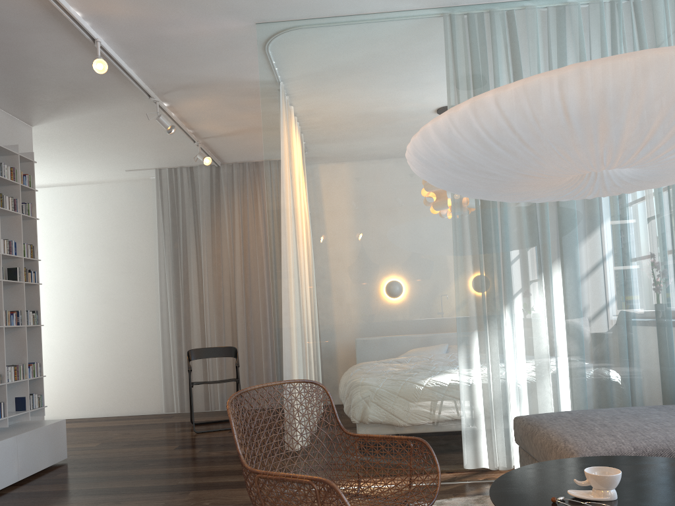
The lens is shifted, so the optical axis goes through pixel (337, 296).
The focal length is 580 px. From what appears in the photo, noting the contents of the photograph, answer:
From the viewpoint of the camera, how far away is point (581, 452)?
89.1 inches

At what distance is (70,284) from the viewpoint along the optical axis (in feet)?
22.6

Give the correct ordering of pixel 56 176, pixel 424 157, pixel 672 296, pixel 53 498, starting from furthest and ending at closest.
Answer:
pixel 56 176
pixel 53 498
pixel 672 296
pixel 424 157

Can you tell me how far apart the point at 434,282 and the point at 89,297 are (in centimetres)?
493

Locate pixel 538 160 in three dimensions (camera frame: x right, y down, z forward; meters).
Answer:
(0.66, -0.45, 1.92)

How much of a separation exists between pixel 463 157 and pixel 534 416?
1.62 meters

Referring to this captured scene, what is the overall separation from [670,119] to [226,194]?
5.31 metres

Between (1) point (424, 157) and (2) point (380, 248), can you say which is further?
(2) point (380, 248)

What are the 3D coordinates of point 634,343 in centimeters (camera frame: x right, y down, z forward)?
(170, 27, 333)

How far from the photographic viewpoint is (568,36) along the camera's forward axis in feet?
11.2

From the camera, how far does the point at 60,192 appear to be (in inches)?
273

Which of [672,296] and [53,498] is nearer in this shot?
[672,296]

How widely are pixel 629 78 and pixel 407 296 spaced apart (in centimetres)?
197

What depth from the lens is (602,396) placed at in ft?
10.9

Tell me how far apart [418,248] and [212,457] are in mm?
2276

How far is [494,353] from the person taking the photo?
11.0 feet

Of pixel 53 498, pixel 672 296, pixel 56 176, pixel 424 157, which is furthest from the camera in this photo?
pixel 56 176

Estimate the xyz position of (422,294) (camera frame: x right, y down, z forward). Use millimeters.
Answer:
(494, -12, 3398)

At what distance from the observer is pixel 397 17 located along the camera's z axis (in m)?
3.46

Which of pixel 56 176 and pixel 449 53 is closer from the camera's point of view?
pixel 449 53

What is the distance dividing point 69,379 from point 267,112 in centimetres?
481

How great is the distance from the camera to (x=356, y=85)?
11.3ft

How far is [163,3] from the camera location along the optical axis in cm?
323
